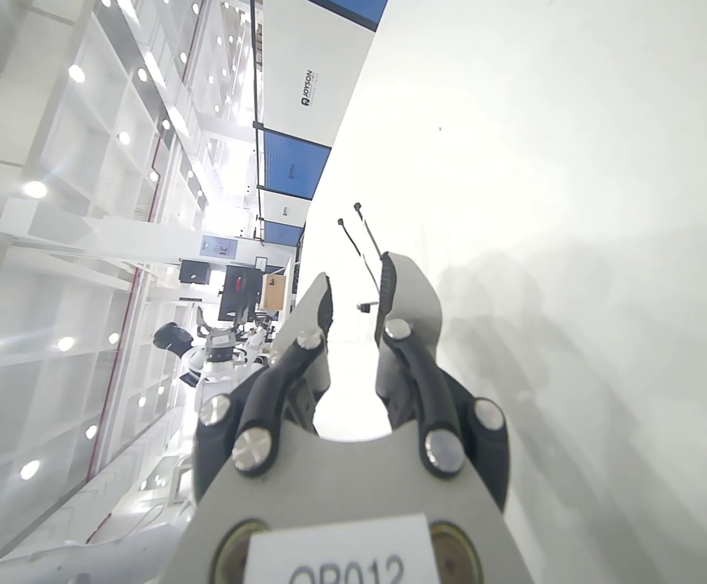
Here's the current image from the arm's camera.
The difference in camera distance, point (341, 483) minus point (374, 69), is -27.7 centimetres.
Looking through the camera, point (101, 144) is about 497.1 centimetres away.
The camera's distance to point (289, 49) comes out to 211.6 centimetres.
